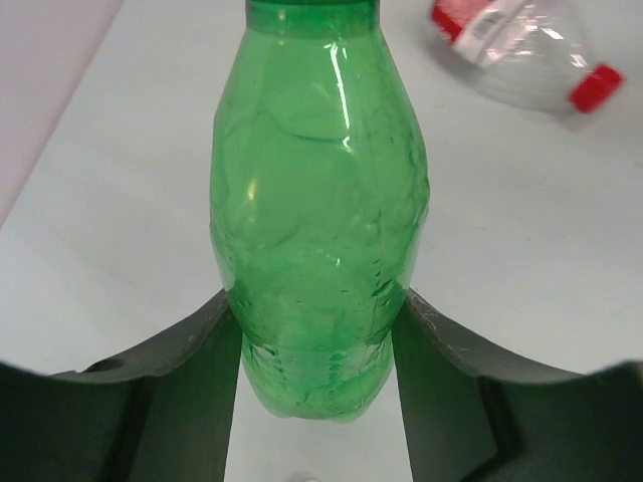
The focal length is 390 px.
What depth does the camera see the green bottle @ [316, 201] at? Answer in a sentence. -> The green bottle @ [316, 201] appears at a camera distance of 8.1 centimetres.
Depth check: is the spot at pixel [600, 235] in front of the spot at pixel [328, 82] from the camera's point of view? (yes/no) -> no
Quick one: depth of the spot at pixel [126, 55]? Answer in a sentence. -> The spot at pixel [126, 55] lies at roughly 52.2 centimetres from the camera.
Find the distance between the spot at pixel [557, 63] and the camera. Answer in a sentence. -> Relative to the camera, the spot at pixel [557, 63] sits at a depth of 28.9 centimetres.
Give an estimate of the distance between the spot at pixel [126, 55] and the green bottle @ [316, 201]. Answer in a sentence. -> The direct distance between the spot at pixel [126, 55] and the green bottle @ [316, 201] works out to 57.0 centimetres.
